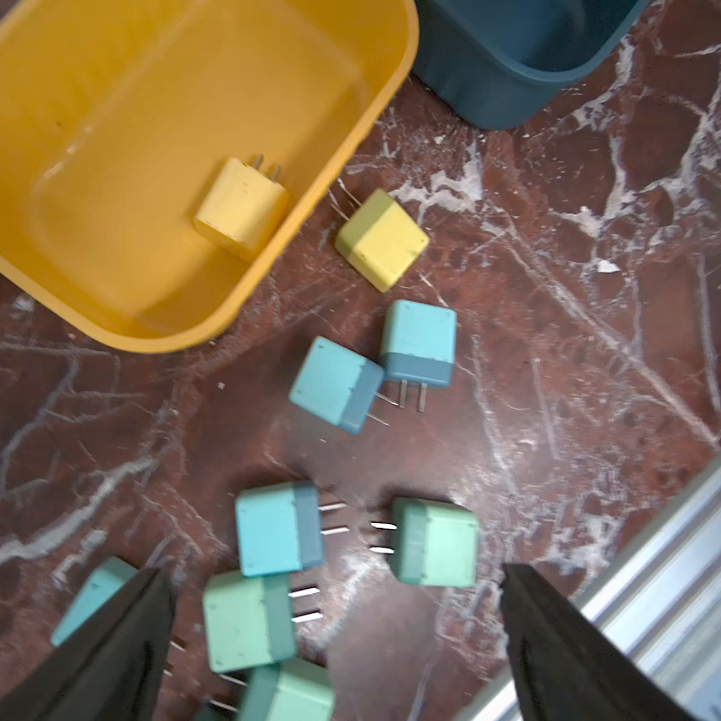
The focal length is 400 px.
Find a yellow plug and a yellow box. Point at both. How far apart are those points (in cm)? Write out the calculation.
Yellow plug: at (243, 208), depth ≈ 23.3 cm
Yellow box: at (383, 241), depth ≈ 24.7 cm
Difference across the image ≈ 8.4 cm
Depth difference = 24.7 - 23.3 = 1.4 cm
Distance = √(difference across the image² + depth difference²) = √(8.4² + 1.4²) = 8.5 cm
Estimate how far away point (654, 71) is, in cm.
32.0
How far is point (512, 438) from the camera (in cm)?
27.3
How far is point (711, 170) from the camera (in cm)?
31.7
